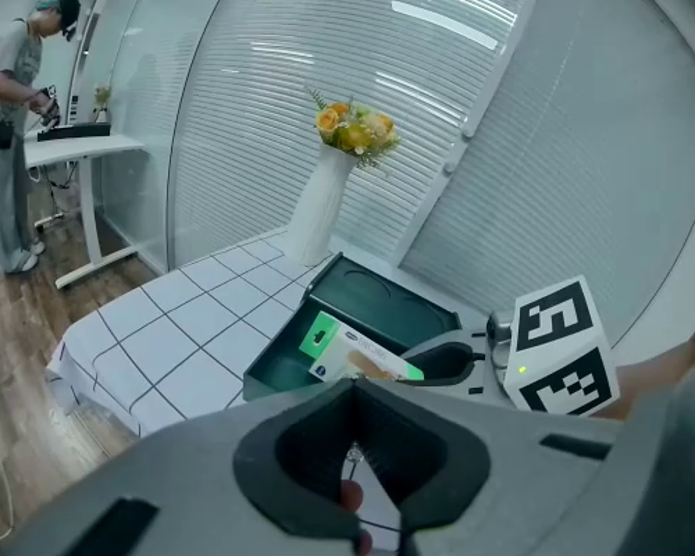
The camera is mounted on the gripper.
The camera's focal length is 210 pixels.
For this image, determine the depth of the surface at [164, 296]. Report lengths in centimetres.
23.1
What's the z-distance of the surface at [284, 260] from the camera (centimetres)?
42.3
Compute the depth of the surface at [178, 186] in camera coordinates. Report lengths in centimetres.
80.1
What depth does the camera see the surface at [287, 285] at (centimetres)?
36.1
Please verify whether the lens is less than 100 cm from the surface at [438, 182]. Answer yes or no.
Yes
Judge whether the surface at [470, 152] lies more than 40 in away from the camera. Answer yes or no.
No
